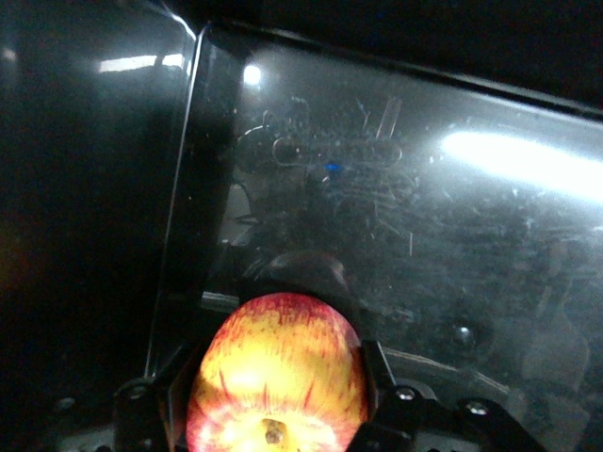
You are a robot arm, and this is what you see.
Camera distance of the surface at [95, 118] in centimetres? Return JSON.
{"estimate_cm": 11.6}
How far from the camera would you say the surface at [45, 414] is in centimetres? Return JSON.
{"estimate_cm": 10.1}
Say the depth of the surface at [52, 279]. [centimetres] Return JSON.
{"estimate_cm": 11.8}
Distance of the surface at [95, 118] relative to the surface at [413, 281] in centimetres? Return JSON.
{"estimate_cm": 14.2}
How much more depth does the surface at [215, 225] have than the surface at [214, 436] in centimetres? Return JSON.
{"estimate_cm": 5.2}
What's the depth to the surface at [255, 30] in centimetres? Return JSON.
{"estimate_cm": 15.4}
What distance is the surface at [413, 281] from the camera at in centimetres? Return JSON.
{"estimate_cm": 16.9}
